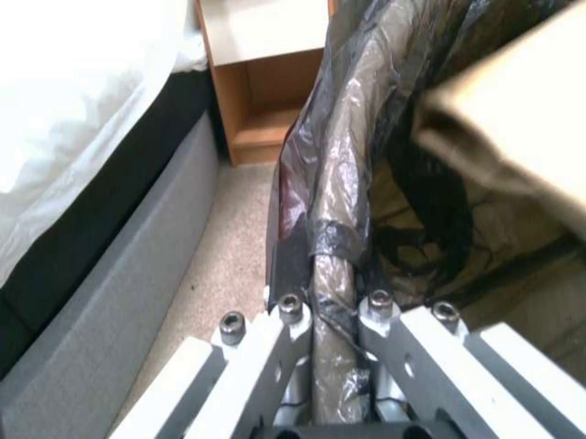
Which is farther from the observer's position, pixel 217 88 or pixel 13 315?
pixel 217 88

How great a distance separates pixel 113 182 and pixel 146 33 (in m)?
0.218

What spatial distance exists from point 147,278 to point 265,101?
0.879m

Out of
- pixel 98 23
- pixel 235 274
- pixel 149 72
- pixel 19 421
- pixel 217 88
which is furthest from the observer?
pixel 217 88

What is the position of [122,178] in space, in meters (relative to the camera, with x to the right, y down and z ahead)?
(-0.323, -0.060, 0.561)

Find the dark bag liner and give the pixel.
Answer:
(341, 152)

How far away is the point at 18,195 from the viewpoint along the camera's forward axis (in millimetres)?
359

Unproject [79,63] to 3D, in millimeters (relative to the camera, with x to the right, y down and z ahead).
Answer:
(-312, -174, 431)

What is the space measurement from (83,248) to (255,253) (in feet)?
1.327

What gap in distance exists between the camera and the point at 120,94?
1.650ft

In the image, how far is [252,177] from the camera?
1.047m

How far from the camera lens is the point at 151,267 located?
2.030 ft

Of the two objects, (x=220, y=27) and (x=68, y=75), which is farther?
(x=220, y=27)

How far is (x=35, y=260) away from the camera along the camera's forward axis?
0.404m

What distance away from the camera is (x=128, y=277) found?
55.4 cm

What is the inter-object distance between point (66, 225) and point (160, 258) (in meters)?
0.217

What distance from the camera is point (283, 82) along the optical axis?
1.283m

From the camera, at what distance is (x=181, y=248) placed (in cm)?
73.5
